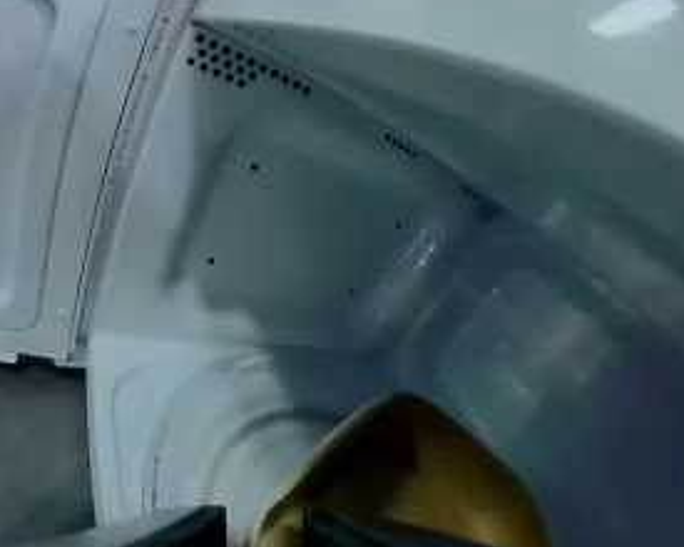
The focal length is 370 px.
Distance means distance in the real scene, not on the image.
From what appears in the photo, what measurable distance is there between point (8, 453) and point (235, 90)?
0.221 meters

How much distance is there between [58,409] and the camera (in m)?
0.176

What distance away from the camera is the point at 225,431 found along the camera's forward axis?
188 millimetres

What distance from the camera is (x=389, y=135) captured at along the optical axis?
21.6cm

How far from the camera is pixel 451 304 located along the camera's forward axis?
32.7 centimetres

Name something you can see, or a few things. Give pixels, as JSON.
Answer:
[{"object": "yellow container", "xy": [434, 463]}, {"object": "microwave", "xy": [600, 190]}]

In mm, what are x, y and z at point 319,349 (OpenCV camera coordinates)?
(-18, 63, 306)

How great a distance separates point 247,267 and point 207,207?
0.178ft

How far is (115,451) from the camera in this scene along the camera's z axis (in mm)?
143

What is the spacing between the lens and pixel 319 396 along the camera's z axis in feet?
0.845

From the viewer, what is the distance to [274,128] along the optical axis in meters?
0.183

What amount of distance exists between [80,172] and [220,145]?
0.069 metres

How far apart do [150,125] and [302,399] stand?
0.189 meters

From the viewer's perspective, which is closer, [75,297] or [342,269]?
[75,297]

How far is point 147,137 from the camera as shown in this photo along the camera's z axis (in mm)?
157

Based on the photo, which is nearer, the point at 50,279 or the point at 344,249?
the point at 50,279

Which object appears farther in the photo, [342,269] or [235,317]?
[342,269]

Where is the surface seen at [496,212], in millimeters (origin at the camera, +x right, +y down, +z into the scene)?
(124, -50, 301)
